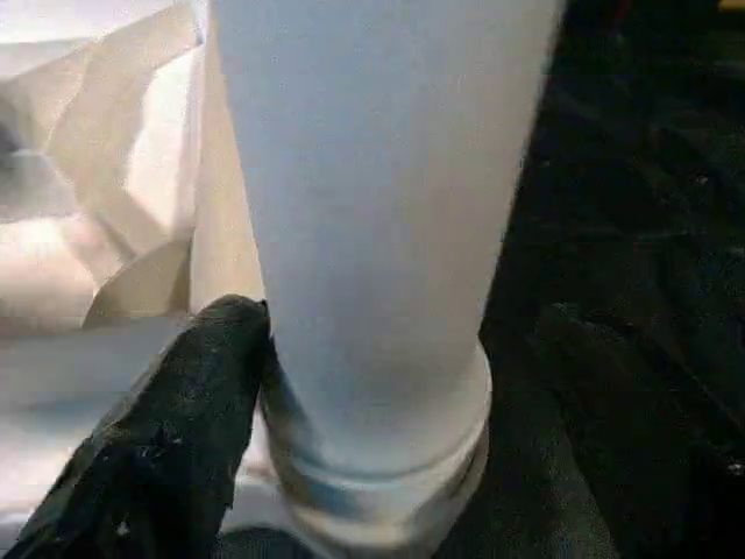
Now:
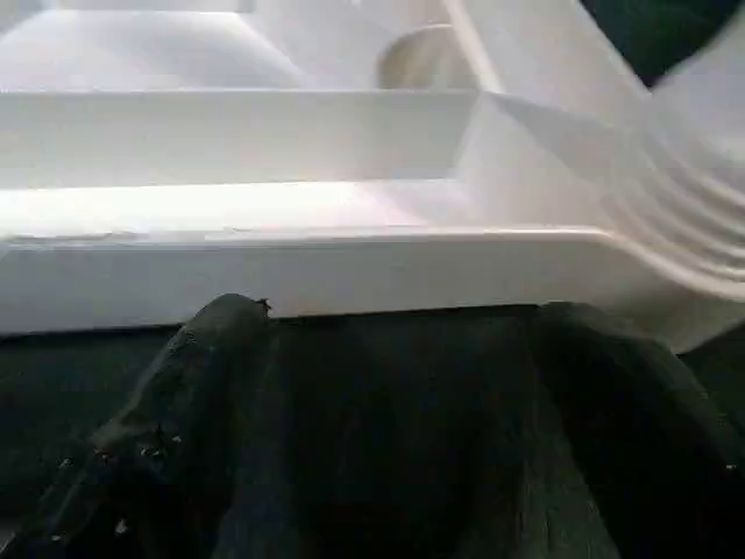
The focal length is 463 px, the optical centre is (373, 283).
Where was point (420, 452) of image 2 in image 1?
out of view
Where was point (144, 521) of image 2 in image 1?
on the gripper
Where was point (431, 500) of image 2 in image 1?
out of view
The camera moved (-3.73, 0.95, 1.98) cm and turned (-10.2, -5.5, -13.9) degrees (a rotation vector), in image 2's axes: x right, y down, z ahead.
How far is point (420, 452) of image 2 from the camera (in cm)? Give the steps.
In image 1: out of view, so can't triangulate
Depth ≈ 15.4 cm
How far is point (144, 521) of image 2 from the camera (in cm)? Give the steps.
In image 1: it moves with the camera, so can't triangulate
Depth ≈ 5.8 cm
